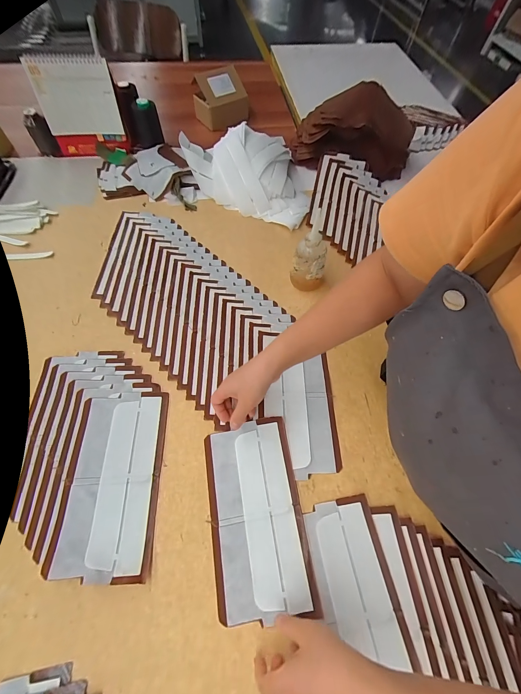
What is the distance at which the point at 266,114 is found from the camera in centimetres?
84.3

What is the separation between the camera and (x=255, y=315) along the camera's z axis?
0.540 m

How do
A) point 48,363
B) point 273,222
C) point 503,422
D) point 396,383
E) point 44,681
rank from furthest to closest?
point 273,222
point 48,363
point 44,681
point 396,383
point 503,422

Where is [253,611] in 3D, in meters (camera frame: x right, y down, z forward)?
(-0.008, 0.331, 0.351)

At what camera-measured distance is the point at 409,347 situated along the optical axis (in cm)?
23.2

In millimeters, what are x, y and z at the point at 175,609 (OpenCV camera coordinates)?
(-106, 325, 347)

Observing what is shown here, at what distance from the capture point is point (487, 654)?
0.316 m

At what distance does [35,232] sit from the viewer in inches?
23.55

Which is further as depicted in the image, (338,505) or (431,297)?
(338,505)

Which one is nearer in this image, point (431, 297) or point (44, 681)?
point (431, 297)

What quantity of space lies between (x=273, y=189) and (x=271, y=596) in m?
0.741

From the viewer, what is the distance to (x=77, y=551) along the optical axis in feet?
1.162

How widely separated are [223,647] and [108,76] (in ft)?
3.402

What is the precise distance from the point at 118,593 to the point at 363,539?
323mm

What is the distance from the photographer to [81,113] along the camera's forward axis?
0.668 meters

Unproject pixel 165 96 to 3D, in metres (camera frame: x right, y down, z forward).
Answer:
(-0.293, -0.772, 0.863)

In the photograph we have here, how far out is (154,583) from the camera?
1.170 feet

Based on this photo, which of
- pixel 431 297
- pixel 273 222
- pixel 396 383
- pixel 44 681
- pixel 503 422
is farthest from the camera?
pixel 273 222

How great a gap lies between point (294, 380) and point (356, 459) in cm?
15.5

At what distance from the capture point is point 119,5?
1.078m

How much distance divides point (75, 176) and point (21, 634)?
84.8 cm

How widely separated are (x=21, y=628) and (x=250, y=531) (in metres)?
0.284

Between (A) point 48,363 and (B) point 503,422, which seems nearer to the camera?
(B) point 503,422
